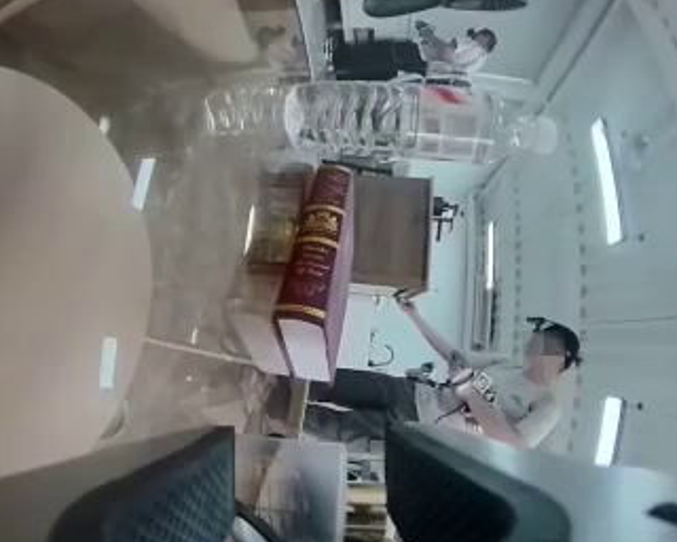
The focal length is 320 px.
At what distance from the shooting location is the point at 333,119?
25.1 centimetres

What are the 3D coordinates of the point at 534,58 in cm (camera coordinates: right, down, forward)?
(255.2, -268.4, 333.8)

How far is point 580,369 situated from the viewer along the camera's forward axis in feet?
10.222

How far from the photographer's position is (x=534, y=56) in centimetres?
329.9

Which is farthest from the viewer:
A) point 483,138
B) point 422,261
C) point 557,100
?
point 557,100

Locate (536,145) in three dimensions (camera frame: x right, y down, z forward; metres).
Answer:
(0.179, -0.111, 0.255)

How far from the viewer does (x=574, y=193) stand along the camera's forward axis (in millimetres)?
3502

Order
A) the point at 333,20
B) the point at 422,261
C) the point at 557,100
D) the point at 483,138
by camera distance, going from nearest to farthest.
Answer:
1. the point at 483,138
2. the point at 422,261
3. the point at 333,20
4. the point at 557,100

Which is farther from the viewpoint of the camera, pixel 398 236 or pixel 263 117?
pixel 398 236

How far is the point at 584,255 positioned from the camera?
10.757 feet

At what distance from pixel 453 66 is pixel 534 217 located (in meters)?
2.880

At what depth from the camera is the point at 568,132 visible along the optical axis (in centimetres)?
355.8

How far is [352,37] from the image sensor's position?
9.095ft

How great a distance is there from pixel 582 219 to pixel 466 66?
2.242 metres

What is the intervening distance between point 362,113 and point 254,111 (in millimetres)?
100

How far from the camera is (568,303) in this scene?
3555 mm

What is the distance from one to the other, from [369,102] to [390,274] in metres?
1.123

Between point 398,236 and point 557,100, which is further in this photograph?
point 557,100

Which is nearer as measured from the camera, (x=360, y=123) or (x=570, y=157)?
(x=360, y=123)

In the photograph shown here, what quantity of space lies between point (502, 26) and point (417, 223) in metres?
3.426

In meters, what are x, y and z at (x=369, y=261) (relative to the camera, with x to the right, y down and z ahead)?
(0.130, -0.040, 1.349)

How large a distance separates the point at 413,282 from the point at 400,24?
267.9cm

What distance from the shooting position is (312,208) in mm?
349
